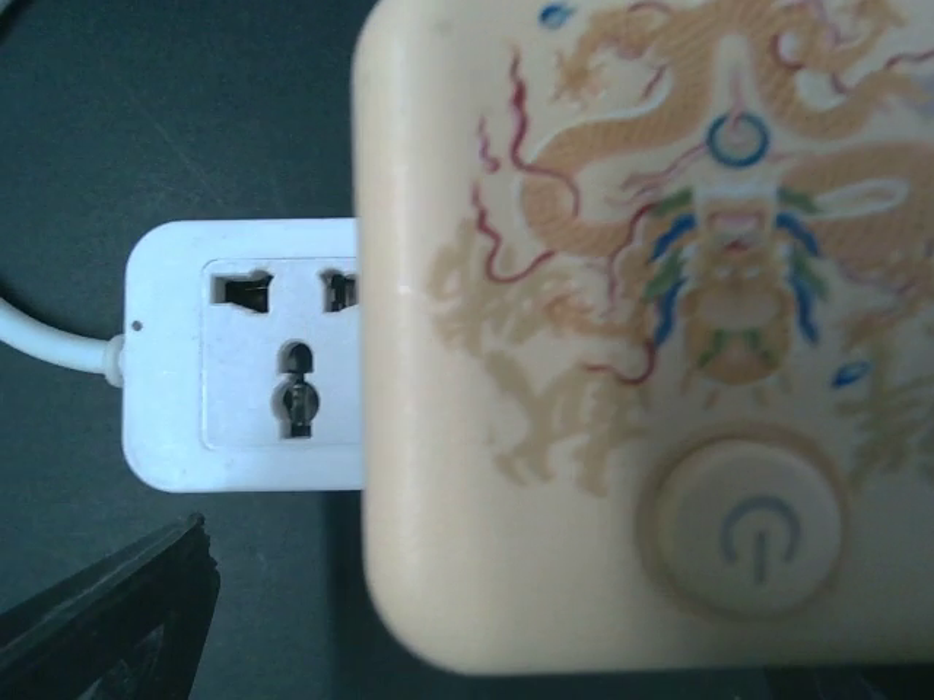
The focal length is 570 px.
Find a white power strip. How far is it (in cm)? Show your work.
Location: (225, 295)
Edges: (238, 222), (243, 490)
Span in pixels = √((243 − 238)² + (490 − 222)²) = 268 px
Real span ≈ 4.9 cm
Depth = focal length × real span / span in pixels = 570 × 4.9 / 268 = 10.4 cm
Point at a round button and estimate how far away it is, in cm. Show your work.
Location: (747, 516)
Edges: (655, 528), (842, 528)
Span in pixels = 842 − 655 = 187 px
Real span ≈ 1.4 cm
Depth = focal length × real span / span in pixels = 570 × 1.4 / 187 = 4.3 cm
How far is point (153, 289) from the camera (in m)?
0.10
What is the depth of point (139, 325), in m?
0.10
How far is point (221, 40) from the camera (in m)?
0.14
